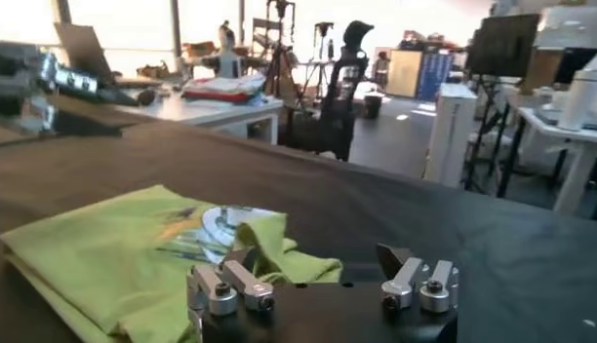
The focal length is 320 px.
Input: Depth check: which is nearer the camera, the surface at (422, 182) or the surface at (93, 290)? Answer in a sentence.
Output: Of the surface at (422, 182) and the surface at (93, 290), nearest the camera position is the surface at (93, 290).
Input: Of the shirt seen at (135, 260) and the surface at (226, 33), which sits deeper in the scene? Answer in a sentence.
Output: Of the two, the shirt seen at (135, 260) and the surface at (226, 33), the farther is the surface at (226, 33).
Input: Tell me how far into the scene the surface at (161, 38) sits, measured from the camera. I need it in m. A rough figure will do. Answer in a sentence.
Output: Looking through the camera, the surface at (161, 38) is about 4.0 metres away.
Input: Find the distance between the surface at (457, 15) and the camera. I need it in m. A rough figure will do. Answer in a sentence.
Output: From where the picture was taken, the surface at (457, 15) is about 6.5 metres away.
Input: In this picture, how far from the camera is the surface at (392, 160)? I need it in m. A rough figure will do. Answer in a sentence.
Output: From the lens, the surface at (392, 160) is about 3.3 metres away.
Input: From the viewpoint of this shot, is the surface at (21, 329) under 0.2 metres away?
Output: No.
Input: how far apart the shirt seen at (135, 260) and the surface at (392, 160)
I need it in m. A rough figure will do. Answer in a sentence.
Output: The 3D distance between the shirt seen at (135, 260) and the surface at (392, 160) comes to 3.2 metres.
